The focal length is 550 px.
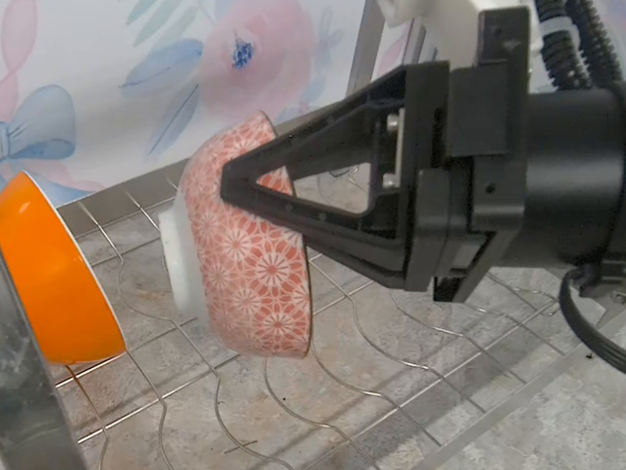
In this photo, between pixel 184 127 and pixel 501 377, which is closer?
pixel 501 377

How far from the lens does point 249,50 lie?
0.575 meters

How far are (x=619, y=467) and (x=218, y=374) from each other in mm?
261

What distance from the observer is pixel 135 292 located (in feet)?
1.395

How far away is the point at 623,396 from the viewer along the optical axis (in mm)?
423

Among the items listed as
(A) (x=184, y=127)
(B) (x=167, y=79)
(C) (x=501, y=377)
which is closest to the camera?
(C) (x=501, y=377)

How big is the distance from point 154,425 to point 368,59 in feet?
1.142

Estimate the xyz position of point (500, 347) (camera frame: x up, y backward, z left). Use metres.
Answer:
(-0.081, -0.441, -0.133)

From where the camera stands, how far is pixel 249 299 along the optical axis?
23.5 cm

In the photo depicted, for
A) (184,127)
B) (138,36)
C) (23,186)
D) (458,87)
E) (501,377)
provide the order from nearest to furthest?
(458,87), (23,186), (501,377), (138,36), (184,127)

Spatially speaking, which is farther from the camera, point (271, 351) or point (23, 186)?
point (23, 186)

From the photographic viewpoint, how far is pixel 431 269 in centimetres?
20.1

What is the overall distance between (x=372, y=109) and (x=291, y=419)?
8.42 inches

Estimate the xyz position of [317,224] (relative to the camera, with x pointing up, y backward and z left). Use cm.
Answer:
(0.2, -21.2, 0.0)

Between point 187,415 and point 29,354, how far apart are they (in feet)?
0.780

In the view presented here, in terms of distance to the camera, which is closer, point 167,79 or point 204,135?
point 167,79

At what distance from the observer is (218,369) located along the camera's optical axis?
38.1 cm

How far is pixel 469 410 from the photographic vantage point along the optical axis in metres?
0.392

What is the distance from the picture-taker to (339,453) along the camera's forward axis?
0.349 metres

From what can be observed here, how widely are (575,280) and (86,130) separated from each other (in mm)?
414

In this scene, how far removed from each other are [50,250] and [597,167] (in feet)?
0.753

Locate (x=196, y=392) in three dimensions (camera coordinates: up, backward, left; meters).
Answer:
(-0.102, -0.364, 0.081)

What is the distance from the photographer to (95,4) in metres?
0.443
